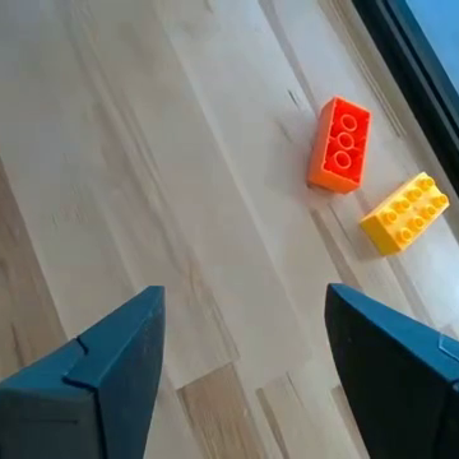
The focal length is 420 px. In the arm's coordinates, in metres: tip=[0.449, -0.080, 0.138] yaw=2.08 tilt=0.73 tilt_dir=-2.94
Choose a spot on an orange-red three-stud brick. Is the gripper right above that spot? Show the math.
Orange-red three-stud brick: at (339, 147)
Going straight down, the gripper lands at: (164, 338)
Offset right in the image ≈ 0.118 m
Offset up in the image ≈ 0.136 m
Image right, in the arm's axes = (cos(yaw), sin(yaw)) = (cos(2.08), sin(2.08)) = (-0.487, 0.873)
Image up, in the arm's axes = (-sin(yaw), cos(yaw)) = (-0.873, -0.487)
Move = offset right * image right + offset up * image up = 0.118 * (-0.487, 0.873) + 0.136 * (-0.873, -0.487) = (-0.176, 0.037) m
New position = tip + move = (0.449, -0.080) + (-0.176, 0.037) = (0.273, -0.043) m
Length of the move = sqrt((-0.176)^2 + 0.037^2) = 0.180 m
Lined up (within 0.02 m)? 0.180 >= 0.02, so no
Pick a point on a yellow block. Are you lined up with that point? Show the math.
Yellow block: at (397, 222)
Going straight down, the gripper lands at: (164, 338)
Offset right in the image ≈ 0.162 m
Offset up in the image ≈ 0.083 m
Image right, in the arm's axes = (cos(yaw), sin(yaw)) = (cos(2.08), sin(2.08)) = (-0.487, 0.873)
Image up, in the arm's axes = (-sin(yaw), cos(yaw)) = (-0.873, -0.487)
Move = offset right * image right + offset up * image up = 0.162 * (-0.487, 0.873) + 0.083 * (-0.873, -0.487) = (-0.151, 0.101) m
New position = tip + move = (0.449, -0.080) + (-0.151, 0.101) = (0.298, 0.021) m
Length of the move = sqrt((-0.151)^2 + 0.101^2) = 0.182 m
Lined up (within 0.02 m)? 0.182 >= 0.02, so no
